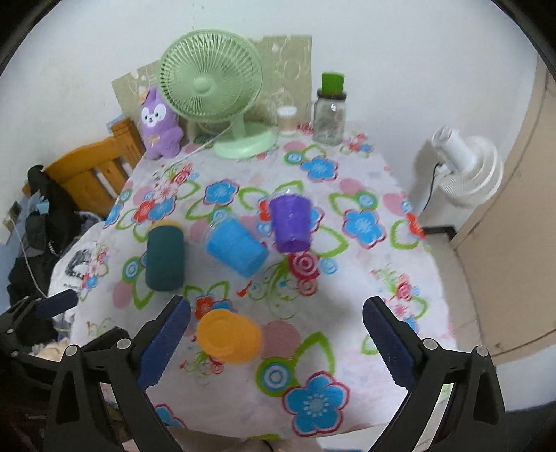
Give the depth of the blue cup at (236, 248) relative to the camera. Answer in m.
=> approximately 0.288 metres
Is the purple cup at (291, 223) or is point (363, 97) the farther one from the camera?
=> point (363, 97)
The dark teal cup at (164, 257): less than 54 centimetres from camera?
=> yes
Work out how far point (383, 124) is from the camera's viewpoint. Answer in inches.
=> approximately 23.0 inches
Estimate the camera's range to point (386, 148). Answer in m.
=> approximately 0.667 metres
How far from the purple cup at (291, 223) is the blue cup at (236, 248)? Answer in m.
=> approximately 0.086 metres
